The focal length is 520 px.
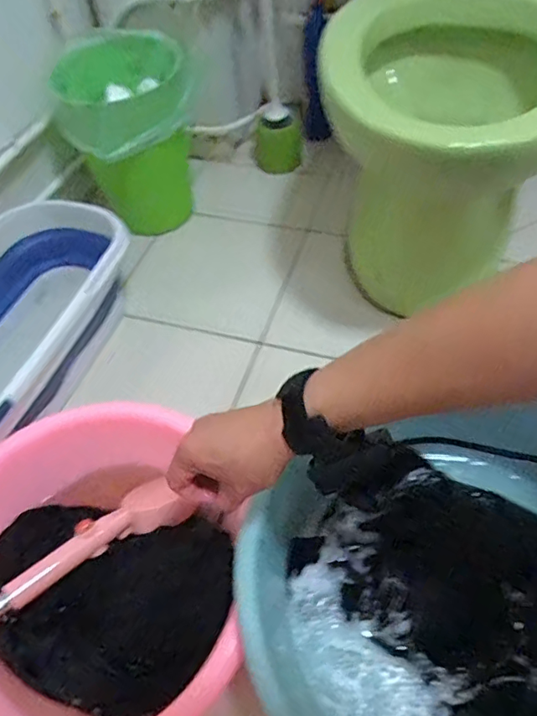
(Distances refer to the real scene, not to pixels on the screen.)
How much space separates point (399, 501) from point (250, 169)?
837mm

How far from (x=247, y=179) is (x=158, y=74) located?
0.303 metres

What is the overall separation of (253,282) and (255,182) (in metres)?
0.348

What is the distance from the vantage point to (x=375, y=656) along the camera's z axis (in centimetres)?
57.1

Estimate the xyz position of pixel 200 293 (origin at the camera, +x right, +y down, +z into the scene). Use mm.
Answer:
(-127, -121, 977)

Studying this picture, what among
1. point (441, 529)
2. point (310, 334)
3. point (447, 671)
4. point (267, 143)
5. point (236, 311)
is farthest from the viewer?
point (267, 143)

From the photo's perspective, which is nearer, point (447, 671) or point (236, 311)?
point (447, 671)

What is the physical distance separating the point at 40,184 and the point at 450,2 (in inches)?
29.53

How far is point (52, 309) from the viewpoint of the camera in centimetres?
92.3

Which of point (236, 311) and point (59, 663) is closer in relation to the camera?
point (59, 663)

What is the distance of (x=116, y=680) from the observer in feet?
1.827

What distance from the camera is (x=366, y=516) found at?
662 millimetres

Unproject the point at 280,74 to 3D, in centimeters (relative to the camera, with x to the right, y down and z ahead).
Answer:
(2.5, -61.0, 112.8)

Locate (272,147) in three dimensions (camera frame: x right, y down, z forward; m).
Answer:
(0.009, -0.460, 1.143)

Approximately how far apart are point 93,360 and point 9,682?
0.490 m

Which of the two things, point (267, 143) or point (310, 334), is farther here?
point (267, 143)

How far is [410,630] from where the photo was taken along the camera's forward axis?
0.584 meters

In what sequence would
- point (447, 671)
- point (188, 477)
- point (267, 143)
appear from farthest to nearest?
point (267, 143), point (447, 671), point (188, 477)

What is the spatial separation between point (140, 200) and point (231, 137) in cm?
27.2

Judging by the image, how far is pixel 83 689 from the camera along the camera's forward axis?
0.556m

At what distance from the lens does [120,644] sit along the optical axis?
1.877 feet

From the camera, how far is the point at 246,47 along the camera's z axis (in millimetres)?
1182

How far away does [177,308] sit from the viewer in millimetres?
955
